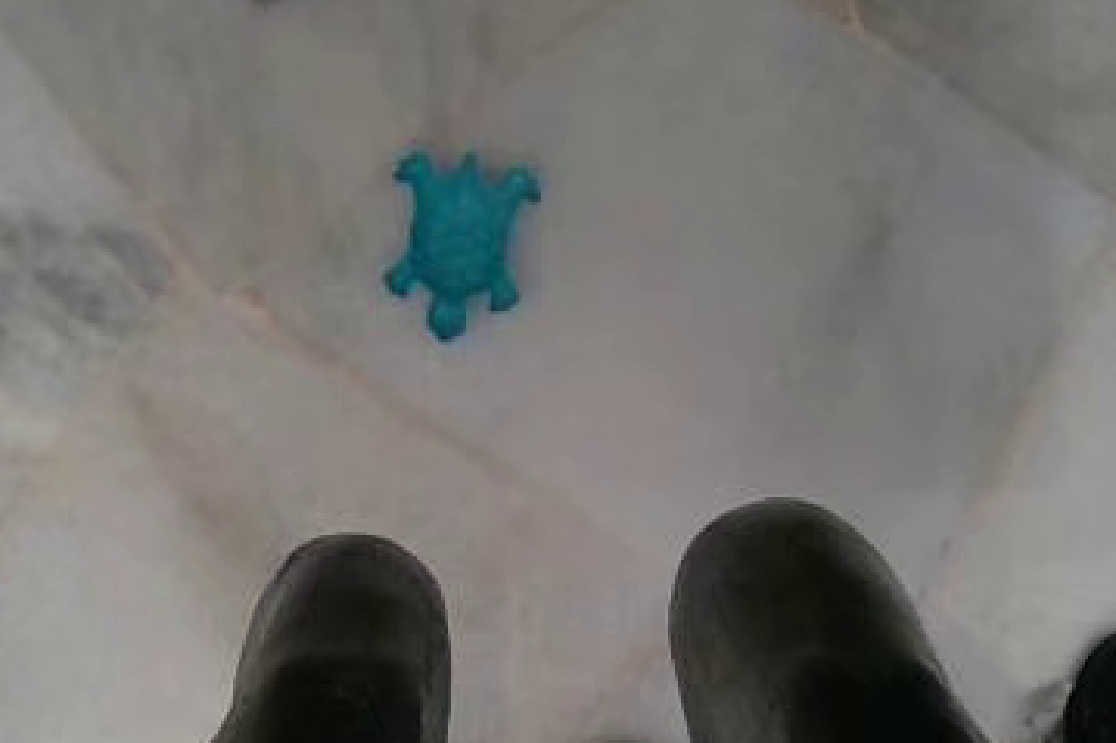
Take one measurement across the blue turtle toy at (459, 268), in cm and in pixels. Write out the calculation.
Actual size ≈ 8.9 cm
Opposite edges: (454, 335), (470, 155)
Apparent size = √((470 - 454)² + (335 - 155)²) = 181 px
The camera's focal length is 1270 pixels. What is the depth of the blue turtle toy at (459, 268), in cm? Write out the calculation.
Depth = focal length × actual size / apparent size = 1270 × 8.9 / 181 = 62.4 cm
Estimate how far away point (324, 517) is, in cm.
63.5
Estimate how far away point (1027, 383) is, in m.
0.634
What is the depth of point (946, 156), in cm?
63.7
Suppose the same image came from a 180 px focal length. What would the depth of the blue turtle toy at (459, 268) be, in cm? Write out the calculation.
Depth = focal length × actual size / apparent size = 180 × 8.9 / 181 = 8.9 cm
